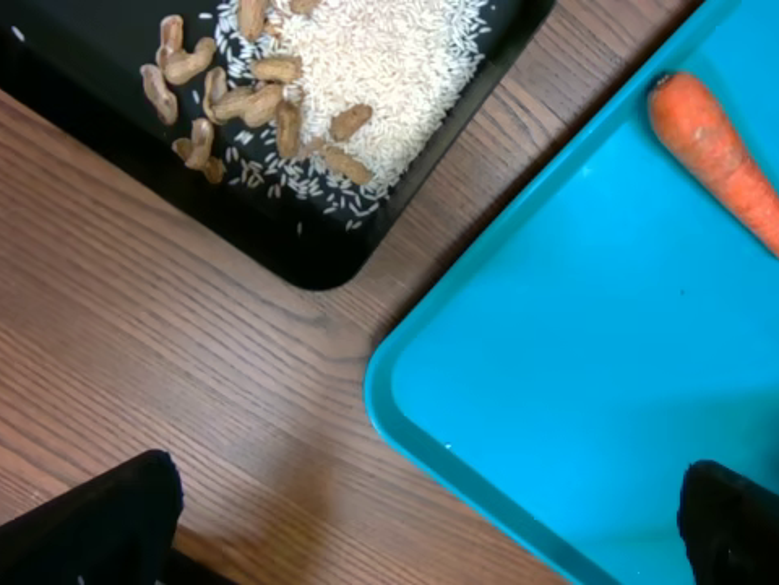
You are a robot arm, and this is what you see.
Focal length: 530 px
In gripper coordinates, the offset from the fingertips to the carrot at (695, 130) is 0.121 meters right, 0.033 meters up and 0.179 meters forward.
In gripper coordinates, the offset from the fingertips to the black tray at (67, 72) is 0.178 meters left, 0.057 meters up and 0.205 meters forward.
